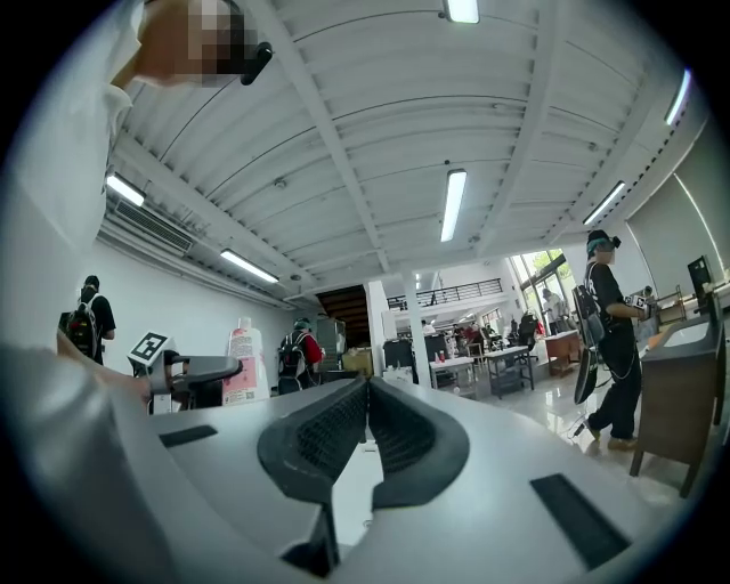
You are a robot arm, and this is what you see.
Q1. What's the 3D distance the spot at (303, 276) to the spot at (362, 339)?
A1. Approximately 8.5 ft.

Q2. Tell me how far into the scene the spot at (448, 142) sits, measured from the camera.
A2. Approximately 4.2 ft.

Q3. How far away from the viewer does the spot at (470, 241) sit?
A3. Approximately 7.8 ft.

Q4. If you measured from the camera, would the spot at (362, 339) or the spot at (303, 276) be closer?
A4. The spot at (303, 276).

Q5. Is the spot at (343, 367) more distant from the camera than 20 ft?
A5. Nope.

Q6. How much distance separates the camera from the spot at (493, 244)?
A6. Approximately 10.3 ft.

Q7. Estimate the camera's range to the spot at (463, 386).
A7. Approximately 9.0 ft.

